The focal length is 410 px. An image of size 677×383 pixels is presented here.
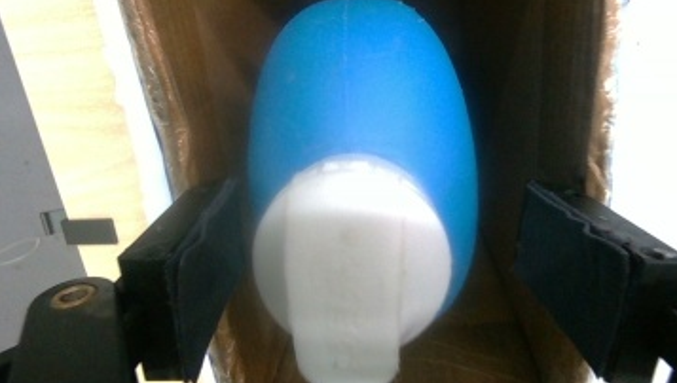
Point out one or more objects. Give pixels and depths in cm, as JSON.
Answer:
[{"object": "blue bottle", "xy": [363, 133], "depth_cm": 7.6}]

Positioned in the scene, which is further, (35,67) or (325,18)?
(35,67)

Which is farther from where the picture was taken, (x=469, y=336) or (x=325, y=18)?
(x=469, y=336)

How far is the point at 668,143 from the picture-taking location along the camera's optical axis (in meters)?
0.232

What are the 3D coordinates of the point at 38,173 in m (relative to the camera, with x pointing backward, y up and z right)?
(-1.040, 0.046, -0.760)

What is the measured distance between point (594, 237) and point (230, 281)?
0.069 metres

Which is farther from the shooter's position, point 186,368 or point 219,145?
point 219,145

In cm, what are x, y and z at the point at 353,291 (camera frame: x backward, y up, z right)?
(-6.2, -1.5, 0.2)

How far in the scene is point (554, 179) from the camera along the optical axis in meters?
0.090

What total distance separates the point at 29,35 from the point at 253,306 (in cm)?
28.0

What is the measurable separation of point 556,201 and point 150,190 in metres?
0.275

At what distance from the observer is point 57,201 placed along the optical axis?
13.18 inches

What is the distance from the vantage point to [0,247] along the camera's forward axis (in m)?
1.122

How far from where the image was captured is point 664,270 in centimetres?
6.1

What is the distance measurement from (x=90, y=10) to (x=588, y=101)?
29.7cm

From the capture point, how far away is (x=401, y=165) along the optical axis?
74 mm

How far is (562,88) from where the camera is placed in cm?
9.7

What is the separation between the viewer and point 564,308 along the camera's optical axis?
7.8 centimetres
